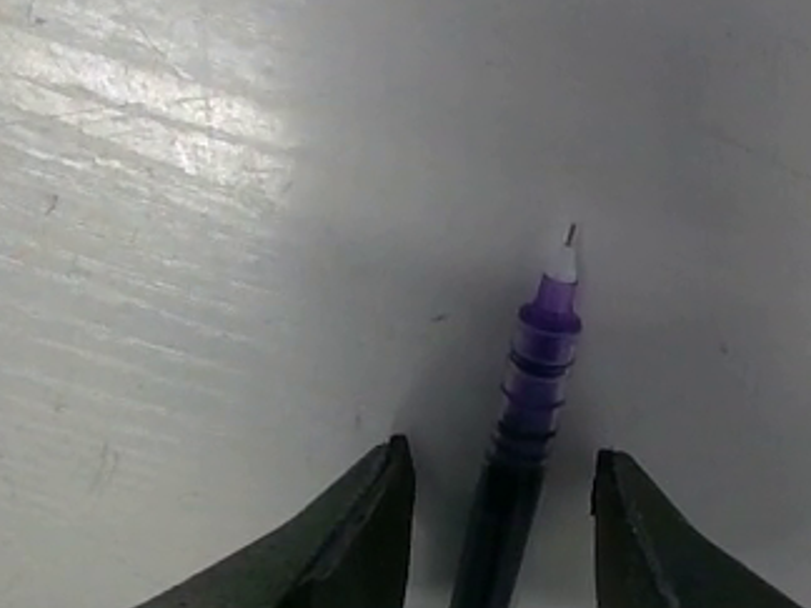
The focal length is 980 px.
The horizontal offset in the image from the tool tip to the purple pen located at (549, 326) is 0.3 inches right.
Along where the gripper points, the separation between its tips and the purple pen is 0.4 inches.
